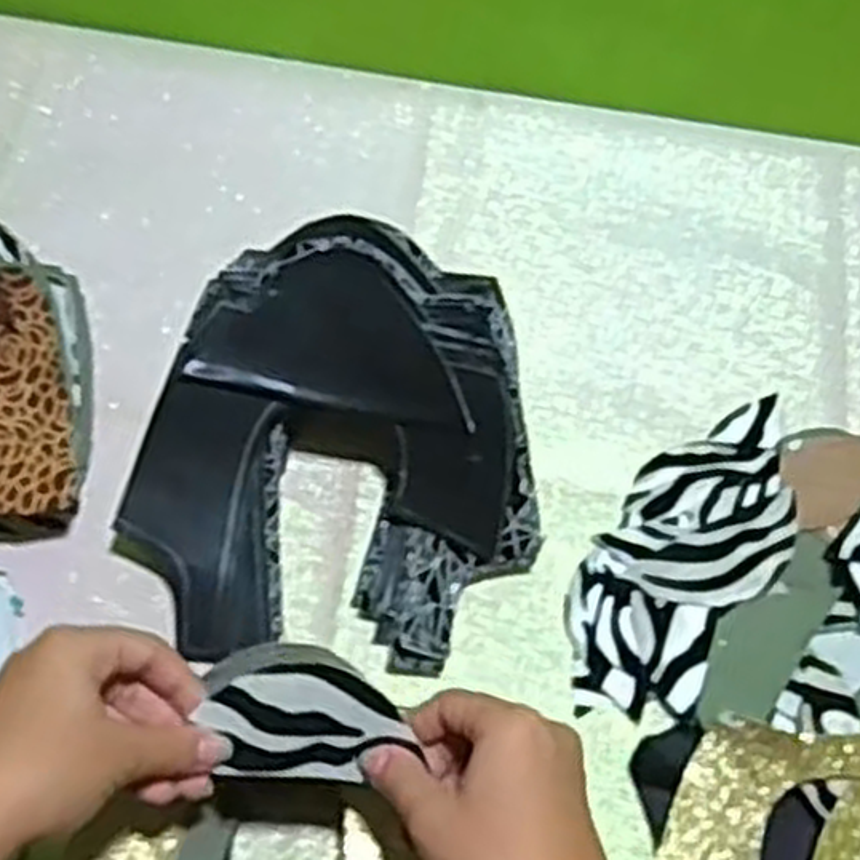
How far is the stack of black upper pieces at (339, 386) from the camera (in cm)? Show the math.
Opposite edges: (387, 224), (390, 670)
Actual span ≈ 22.4 cm
Span in pixels = √((390 - 387)² + (670 - 224)²) = 446 px
Focal length ≈ 1210 px
Distance = focal length · actual span / span in pixels = 1210 · 22.4 / 446 = 60.8 cm
